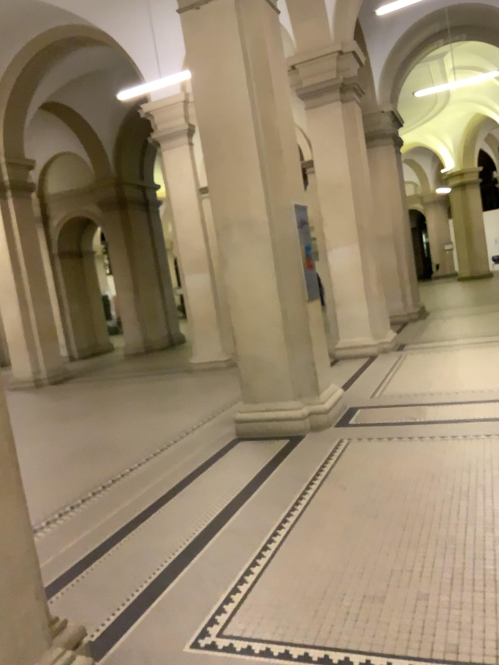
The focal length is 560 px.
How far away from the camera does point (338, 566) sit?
2701 mm

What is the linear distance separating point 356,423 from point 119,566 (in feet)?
8.52

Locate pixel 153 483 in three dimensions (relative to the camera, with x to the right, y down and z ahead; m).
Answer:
(-0.75, 1.25, 4.41)

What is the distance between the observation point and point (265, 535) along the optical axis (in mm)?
3141

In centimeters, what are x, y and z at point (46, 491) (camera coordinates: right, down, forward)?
(-163, 134, 452)

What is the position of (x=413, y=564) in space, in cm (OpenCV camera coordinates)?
(77, 112, 262)

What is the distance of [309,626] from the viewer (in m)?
2.27

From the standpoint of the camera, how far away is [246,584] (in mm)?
2654

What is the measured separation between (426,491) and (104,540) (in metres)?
1.99

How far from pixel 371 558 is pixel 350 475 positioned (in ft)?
3.65

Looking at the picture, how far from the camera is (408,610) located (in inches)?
89.7

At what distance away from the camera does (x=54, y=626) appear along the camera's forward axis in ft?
6.91

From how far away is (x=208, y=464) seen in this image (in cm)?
463

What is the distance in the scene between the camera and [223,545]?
3.09 m

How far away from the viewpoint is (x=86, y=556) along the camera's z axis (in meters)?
3.20
